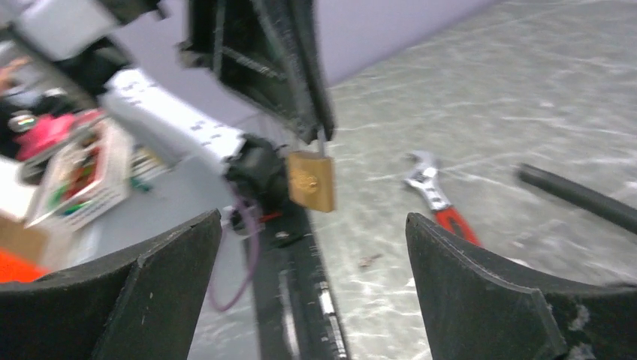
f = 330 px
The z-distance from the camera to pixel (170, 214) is 0.708 meters.
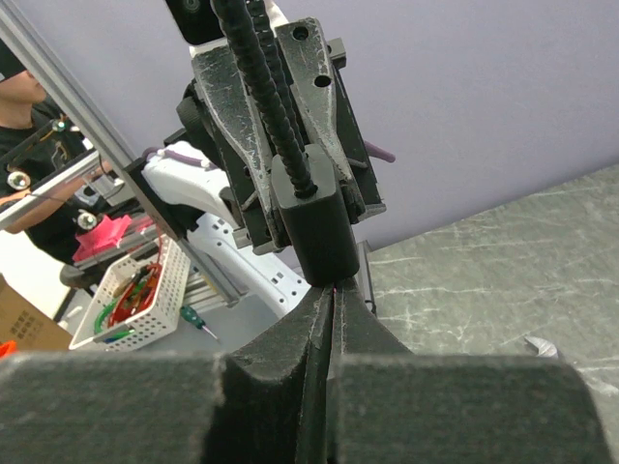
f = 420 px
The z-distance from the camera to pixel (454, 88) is 0.665 meters.
